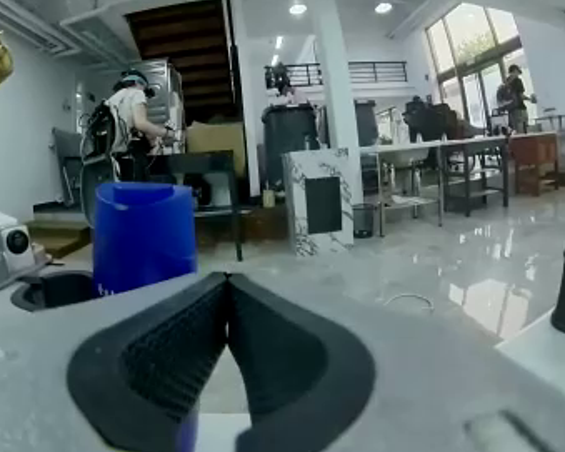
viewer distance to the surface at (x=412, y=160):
225.8 cm
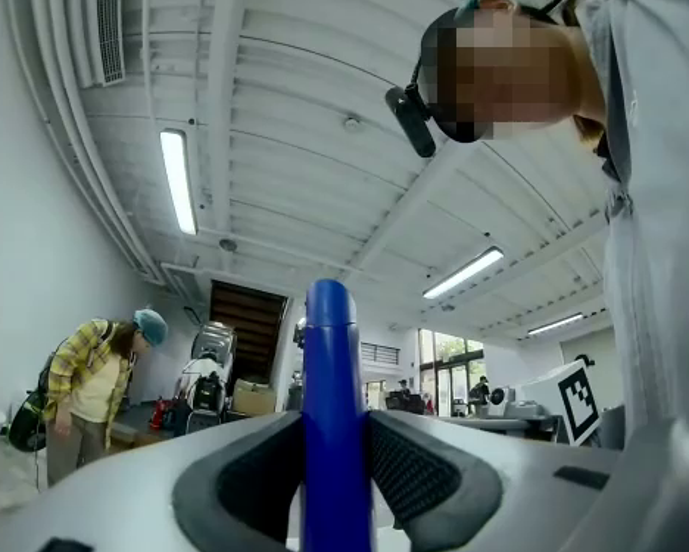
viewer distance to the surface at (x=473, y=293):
315.8 cm
